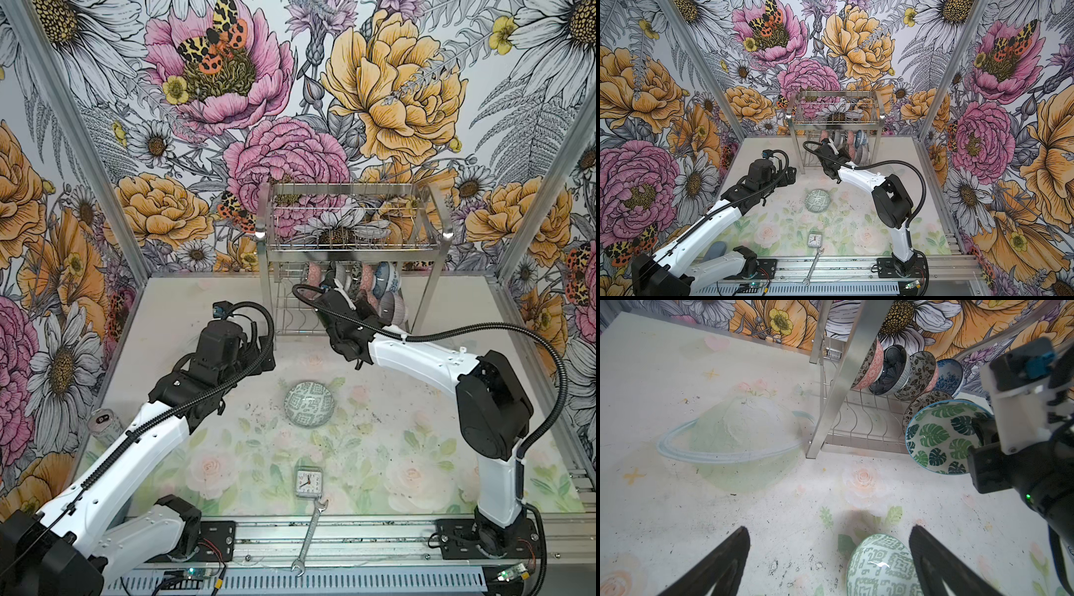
1. nearer the camera? the dish rack at <844, 376> or the point at <844, 508>
Answer in a sentence.
Of the point at <844, 508> and the dish rack at <844, 376>, the one nearer the lens is the dish rack at <844, 376>.
2. Tell which is farther away: the point at <854, 452> or the point at <643, 527>. Answer in a sentence.
Of the point at <854, 452> and the point at <643, 527>, the one farther from the camera is the point at <854, 452>.
3. depth from camera for the point at <885, 458>
In mm, please. Answer in a sentence.
From the viewpoint of this photo, the point at <885, 458> is 397 millimetres away.
4. The point at <651, 334> is how far from the dish rack at <844, 376> (mm)? Answer in a sentence.
In the real scene, the dish rack at <844, 376> and the point at <651, 334> are separated by 469 millimetres, point to point.
5. How far is the point at <830, 329> from where the picture was taken (mm)? Answer in a sentence.
The z-distance from the camera to the point at <830, 329> is 453 millimetres.
6. Is it more than 200 millimetres from the camera to the point at <821, 493>?
Yes
7. Tell me how far into the scene the point at <651, 334> sits, measured from the camera. In mm, please. Answer in a sentence.
The depth of the point at <651, 334> is 358 millimetres.
